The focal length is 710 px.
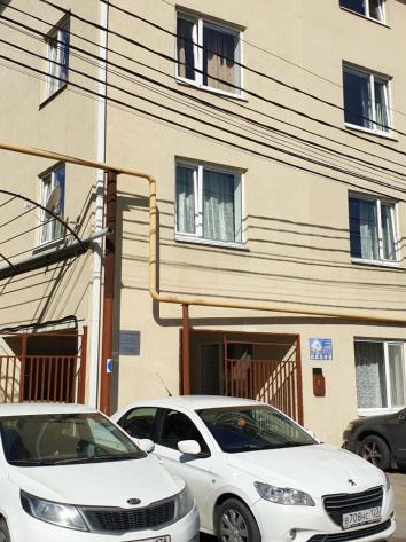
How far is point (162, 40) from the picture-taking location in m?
12.8

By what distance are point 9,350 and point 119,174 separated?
16.4 ft

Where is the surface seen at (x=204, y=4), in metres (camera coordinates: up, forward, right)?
(5.21, 13.64, 0.04)

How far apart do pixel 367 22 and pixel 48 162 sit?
8227 mm

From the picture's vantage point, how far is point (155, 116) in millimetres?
12509

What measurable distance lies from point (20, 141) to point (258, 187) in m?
5.21

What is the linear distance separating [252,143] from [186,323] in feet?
13.7

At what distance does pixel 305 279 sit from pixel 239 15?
5.45 m

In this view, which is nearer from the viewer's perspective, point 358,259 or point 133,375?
point 133,375

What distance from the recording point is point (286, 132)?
14.3 m

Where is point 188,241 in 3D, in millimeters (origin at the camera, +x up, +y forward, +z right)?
(528, 12543, -253)

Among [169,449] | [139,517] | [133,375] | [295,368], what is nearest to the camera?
[139,517]

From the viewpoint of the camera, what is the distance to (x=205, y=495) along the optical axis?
7312 mm

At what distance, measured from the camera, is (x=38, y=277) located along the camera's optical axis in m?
13.3

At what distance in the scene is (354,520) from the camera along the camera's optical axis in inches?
267

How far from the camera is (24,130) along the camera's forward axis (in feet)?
48.5

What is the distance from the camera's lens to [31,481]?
19.5 ft

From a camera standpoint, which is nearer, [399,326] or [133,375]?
[133,375]

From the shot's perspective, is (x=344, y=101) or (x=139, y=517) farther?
(x=344, y=101)

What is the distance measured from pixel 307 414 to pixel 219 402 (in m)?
5.44

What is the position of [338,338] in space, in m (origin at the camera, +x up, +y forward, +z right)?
(-1.33, 14.28, 2.68)

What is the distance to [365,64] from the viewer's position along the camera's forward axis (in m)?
16.2

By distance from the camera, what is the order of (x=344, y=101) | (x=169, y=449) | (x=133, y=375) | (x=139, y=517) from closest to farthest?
(x=139, y=517) < (x=169, y=449) < (x=133, y=375) < (x=344, y=101)
